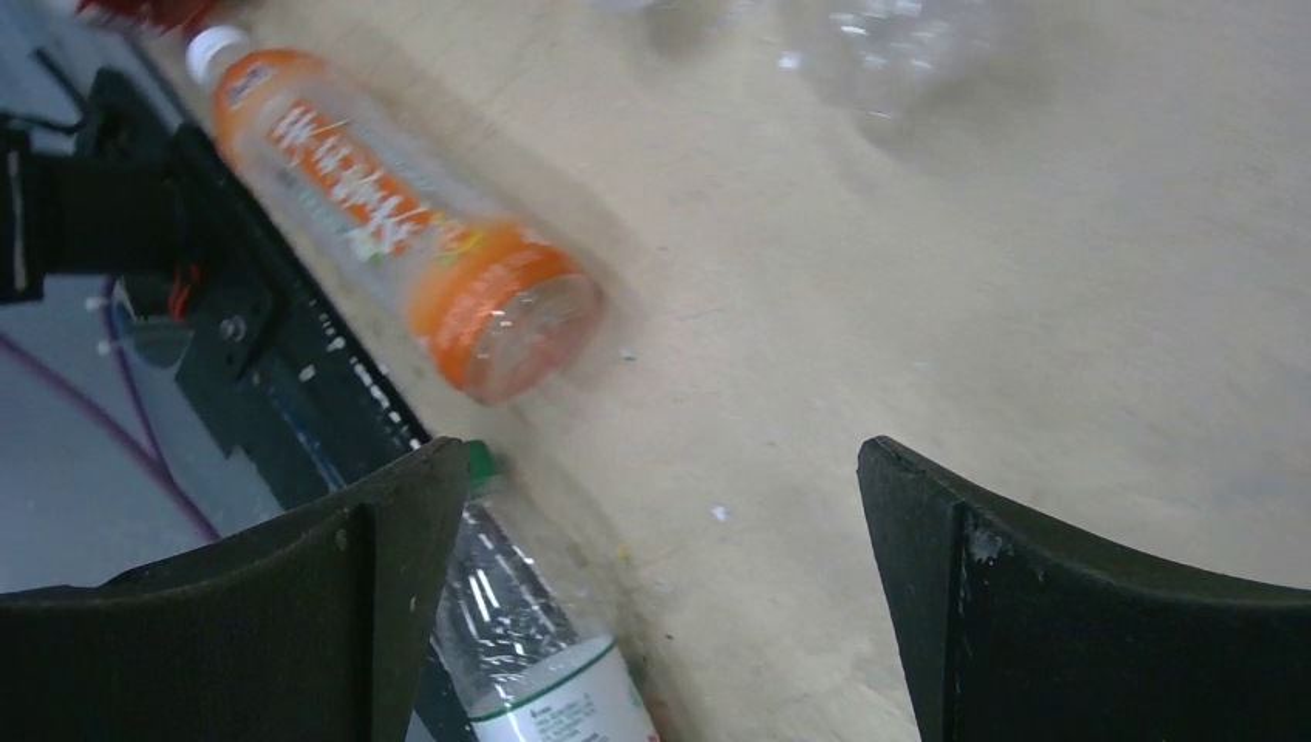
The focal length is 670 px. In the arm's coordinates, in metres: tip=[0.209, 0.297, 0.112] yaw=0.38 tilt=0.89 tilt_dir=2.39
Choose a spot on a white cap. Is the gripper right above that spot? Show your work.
White cap: pixel (220, 37)
Where the gripper would land: (796, 393)
Offset right in the image ~ -0.247 m
Offset up in the image ~ 0.150 m
Image right, in the arm's axes = (cos(yaw), sin(yaw)) = (cos(0.38), sin(0.38)) = (0.929, 0.371)
Image up, in the arm's axes = (-sin(yaw), cos(yaw)) = (-0.371, 0.929)
Move = offset right * image right + offset up * image up = -0.247 * (0.929, 0.371) + 0.150 * (-0.371, 0.929) = (-0.285, 0.048) m
New position = tip + move = (0.209, 0.297) + (-0.285, 0.048) = (-0.076, 0.345) m
Length of the move = sqrt((-0.285)**2 + 0.048**2) = 0.289 m
Lined up (within 0.02 m)? 0.289 >= 0.02, so no
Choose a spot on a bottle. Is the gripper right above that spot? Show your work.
Bottle: pixel (493, 297)
Where the gripper would land: (796, 393)
Offset right in the image ~ -0.083 m
Offset up in the image ~ 0.034 m
Image right, in the arm's axes = (cos(yaw), sin(yaw)) = (cos(0.38), sin(0.38)) = (0.929, 0.371)
Image up, in the arm's axes = (-sin(yaw), cos(yaw)) = (-0.371, 0.929)
Move = offset right * image right + offset up * image up = -0.083 * (0.929, 0.371) + 0.034 * (-0.371, 0.929) = (-0.090, 0.001) m
New position = tip + move = (0.209, 0.297) + (-0.090, 0.001) = (0.119, 0.298) m
Length of the move = sqrt((-0.090)**2 + 0.001**2) = 0.090 m
Lined up (within 0.02 m)? 0.090 >= 0.02, so no
